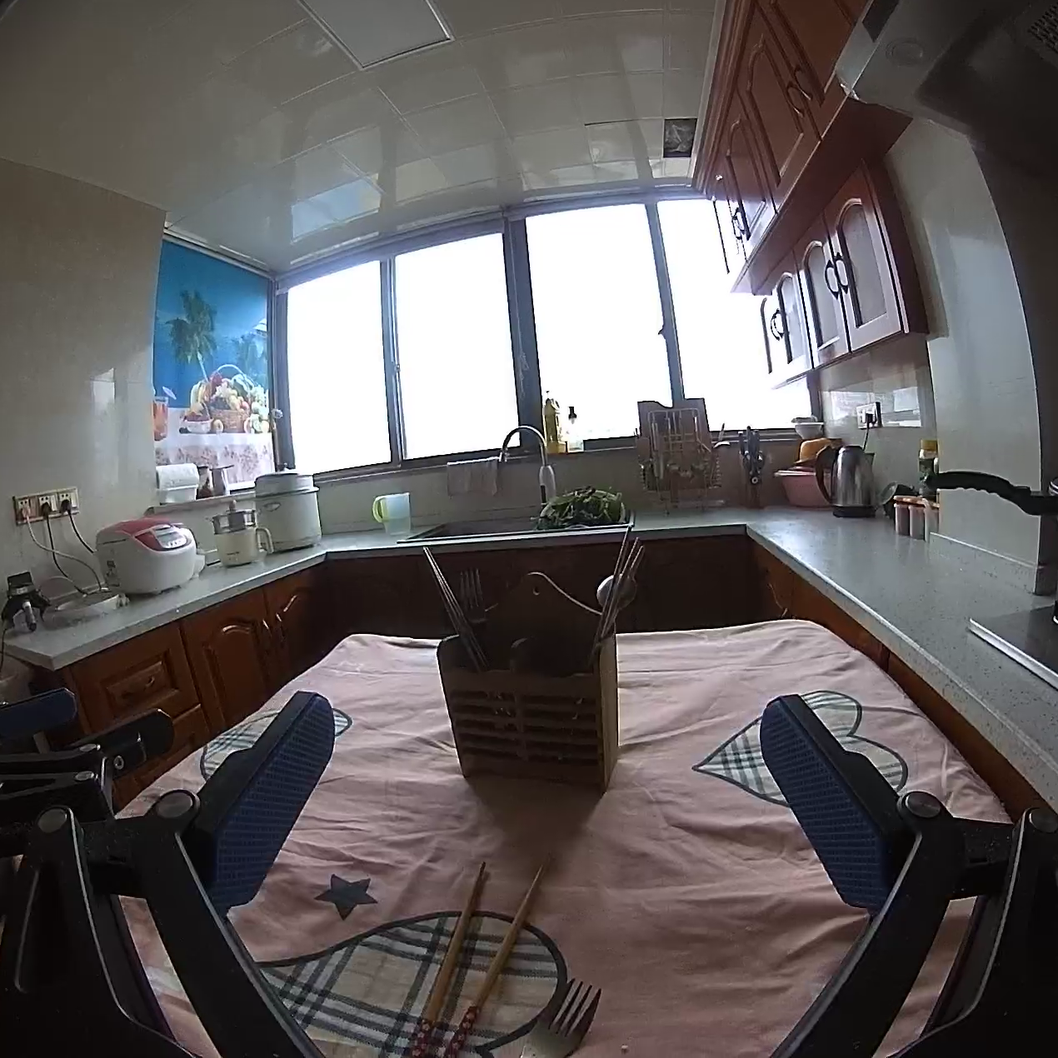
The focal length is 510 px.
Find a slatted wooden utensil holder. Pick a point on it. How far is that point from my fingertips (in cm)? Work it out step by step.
Where the fingertips would meet: at (548, 688), depth ≈ 12.9 cm
Slatted wooden utensil holder: at (535, 721), depth ≈ 41.8 cm
Ahead = object depth − fingertip depth = 41.8 − 12.9 = 28.9 cm
Right of the fingertips ≈ -0.9 cm
Down from the fingertips ≈ 11.2 cm
Straight-line distance = √(ahead² + right² + down²) = √(28.9² + (-0.9)² + 11.2²) = 31.0 cm
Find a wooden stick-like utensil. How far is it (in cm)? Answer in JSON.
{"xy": [512, 935], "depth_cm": 25.1}
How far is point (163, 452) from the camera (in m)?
1.626
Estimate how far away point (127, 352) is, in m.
1.286
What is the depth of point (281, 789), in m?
0.082
